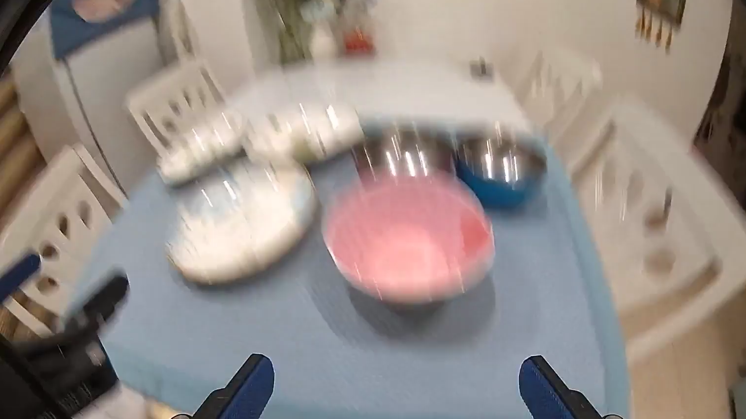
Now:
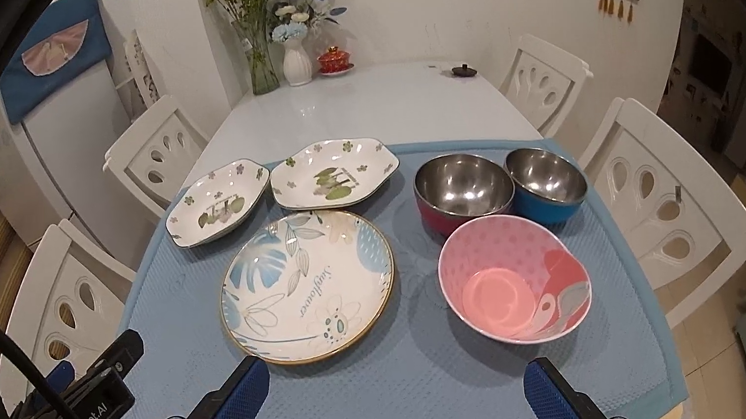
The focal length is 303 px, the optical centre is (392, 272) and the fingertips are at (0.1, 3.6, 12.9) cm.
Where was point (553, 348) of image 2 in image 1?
[456, 324]
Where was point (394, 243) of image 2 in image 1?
[330, 203]
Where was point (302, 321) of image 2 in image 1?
[225, 252]
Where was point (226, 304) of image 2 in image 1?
[177, 229]
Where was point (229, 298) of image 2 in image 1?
[182, 225]
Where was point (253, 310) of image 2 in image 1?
[195, 237]
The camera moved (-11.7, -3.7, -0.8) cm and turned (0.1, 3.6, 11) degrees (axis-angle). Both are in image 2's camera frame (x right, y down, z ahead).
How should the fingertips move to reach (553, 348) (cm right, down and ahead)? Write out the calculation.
In image 1: (456, 324)
Lens distortion: too large to triangulate
Estimated depth ≈ 27.2 cm
Right of the camera ≈ 16.4 cm
Down from the camera ≈ 7.7 cm
Offset = (right, down, depth) - fingertips = (16.4, 7.7, 27.2) - (0.1, 3.6, 12.9) = (16.3, 4.1, 14.3) cm
Would closing now pinch that exact spot? no
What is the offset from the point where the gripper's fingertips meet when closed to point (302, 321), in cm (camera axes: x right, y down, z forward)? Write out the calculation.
In image 1: (225, 252)
Lens distortion: too large to triangulate
Estimated depth ≈ 30.2 cm
Right of the camera ≈ -9.4 cm
Down from the camera ≈ 5.2 cm
Offset = (right, down, depth) - fingertips = (-9.4, 5.2, 30.2) - (0.1, 3.6, 12.9) = (-9.5, 1.6, 17.3) cm
Would closing now pinch that exact spot? no
